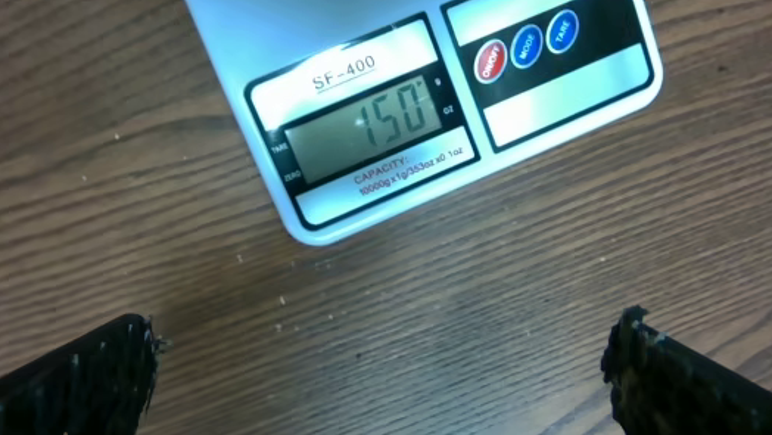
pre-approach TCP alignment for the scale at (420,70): right by 1.2 centimetres; up by 3.1 centimetres
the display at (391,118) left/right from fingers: right by 0.2 centimetres
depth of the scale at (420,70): 17.0 centimetres
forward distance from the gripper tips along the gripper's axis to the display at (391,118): 9.1 centimetres
